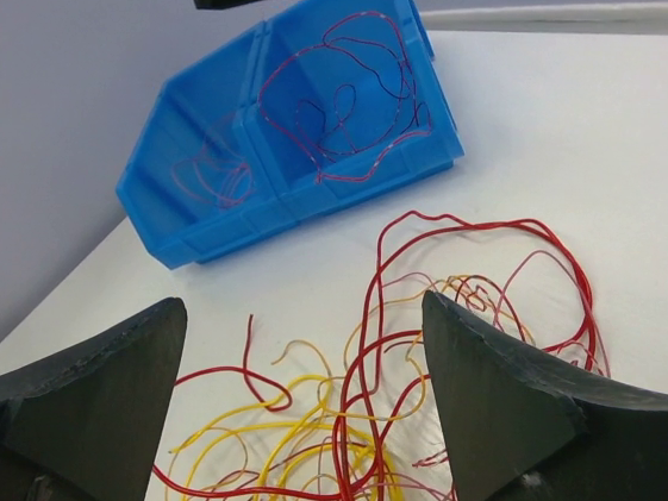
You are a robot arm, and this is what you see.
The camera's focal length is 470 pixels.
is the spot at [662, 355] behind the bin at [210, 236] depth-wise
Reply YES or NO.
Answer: NO
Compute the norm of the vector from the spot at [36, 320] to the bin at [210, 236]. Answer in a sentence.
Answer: A string stretched from the spot at [36, 320] to the bin at [210, 236] would measure 33.8cm.
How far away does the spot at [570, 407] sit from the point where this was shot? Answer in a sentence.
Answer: Looking through the camera, the spot at [570, 407] is about 6.4cm away.
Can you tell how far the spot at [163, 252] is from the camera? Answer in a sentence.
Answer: Looking through the camera, the spot at [163, 252] is about 44.9cm away.
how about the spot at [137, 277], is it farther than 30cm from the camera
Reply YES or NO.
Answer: YES
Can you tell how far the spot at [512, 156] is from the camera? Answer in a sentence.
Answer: Seen from the camera, the spot at [512, 156] lies at a depth of 37.2cm.
